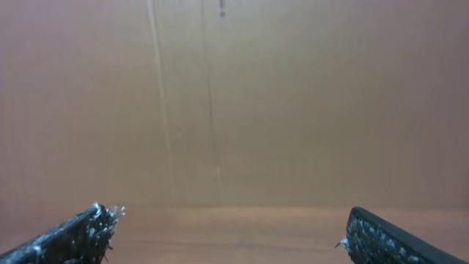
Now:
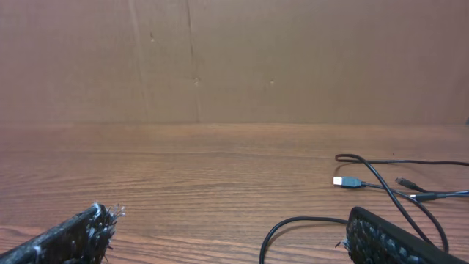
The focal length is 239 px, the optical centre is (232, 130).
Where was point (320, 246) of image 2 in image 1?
out of view
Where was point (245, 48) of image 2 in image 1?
[263, 140]
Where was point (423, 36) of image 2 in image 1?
[425, 127]
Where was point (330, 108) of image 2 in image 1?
[347, 192]
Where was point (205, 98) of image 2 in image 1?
[227, 183]
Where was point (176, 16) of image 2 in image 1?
[201, 115]
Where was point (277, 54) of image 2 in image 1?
[291, 145]
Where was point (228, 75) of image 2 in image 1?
[247, 163]
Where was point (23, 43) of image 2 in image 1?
[72, 137]
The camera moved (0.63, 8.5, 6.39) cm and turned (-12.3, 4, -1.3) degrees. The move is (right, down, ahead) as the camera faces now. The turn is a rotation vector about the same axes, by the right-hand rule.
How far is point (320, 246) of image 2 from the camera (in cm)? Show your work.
Match in image 1: out of view, so can't triangulate
Depth ≈ 28.8 cm
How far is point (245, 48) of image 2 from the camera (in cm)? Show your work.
Match in image 1: (263, 140)
Lens distortion: small
With the camera's turn undone = (263, 140) rotated by (12.3, -4, 1.3) degrees = (247, 89)
Disparity in y = 89 − 48 = 41 px
Pixels from centre = 89 − 130 = -41 px
Depth = (focal length × move down − pixels from centre × move ahead) ÷ disparity = (239 × 8.5 − (-41) × 6.39) ÷ 41 = (2031.5 − (-261.99)) ÷ 41 = 2293.49 ÷ 41 = 55.9 cm
